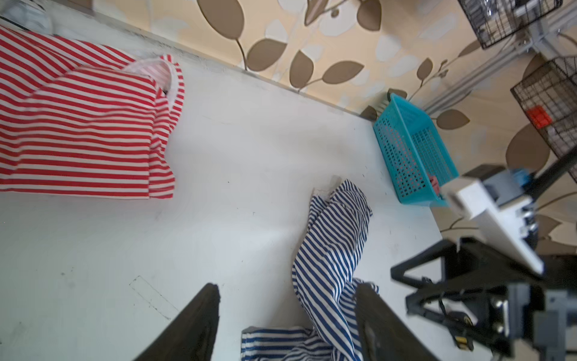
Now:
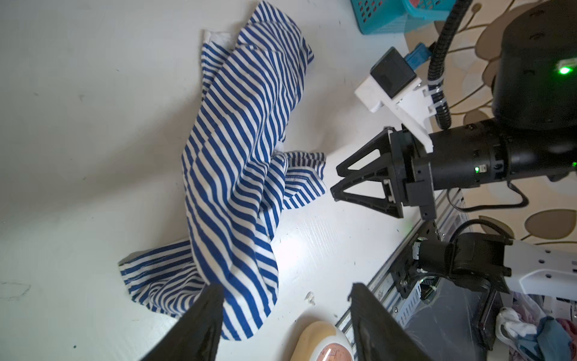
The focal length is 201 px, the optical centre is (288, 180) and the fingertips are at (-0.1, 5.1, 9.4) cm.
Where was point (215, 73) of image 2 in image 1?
[318, 214]
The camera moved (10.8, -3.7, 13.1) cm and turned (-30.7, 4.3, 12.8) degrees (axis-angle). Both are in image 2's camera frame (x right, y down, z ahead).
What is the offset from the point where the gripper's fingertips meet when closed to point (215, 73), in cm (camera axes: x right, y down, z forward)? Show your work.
Same point in image 1: (318, 214)
Lens distortion: small
Corrected for the turn = (318, 214) rotated by (30.7, -4.3, -12.8) degrees = (298, 97)
Parallax in x = 298 - 215 = 83 px
Pixels from centre = 298 - 288 = 10 px
Depth = (focal length · move right - pixels from centre · move ahead) / parallax = (201 · 10.8 - 10 · 13.1) / 83 = (2170.8 - 131) / 83 = 2039.8 / 83 = 24.6 cm
Right of the camera ≈ -9.0 cm
Down from the camera ≈ -12.2 cm
Offset = (right, down, depth) - fingertips = (-9.0, -12.2, 24.6) - (-0.1, 5.1, 9.4) = (-8.9, -17.3, 15.2) cm
Between the fingers? no
